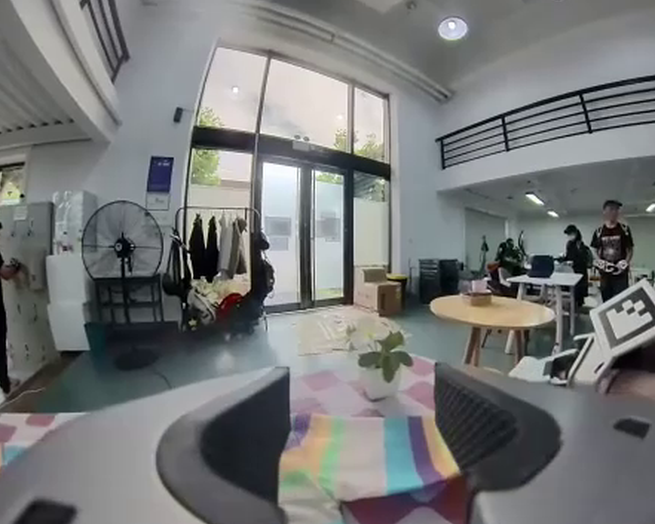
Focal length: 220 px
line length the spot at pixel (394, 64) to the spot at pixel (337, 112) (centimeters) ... 152
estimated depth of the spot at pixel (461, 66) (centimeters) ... 339
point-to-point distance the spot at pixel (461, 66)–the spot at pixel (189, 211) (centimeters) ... 593
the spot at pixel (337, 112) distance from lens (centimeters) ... 372
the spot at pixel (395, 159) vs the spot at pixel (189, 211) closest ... spot at pixel (189, 211)
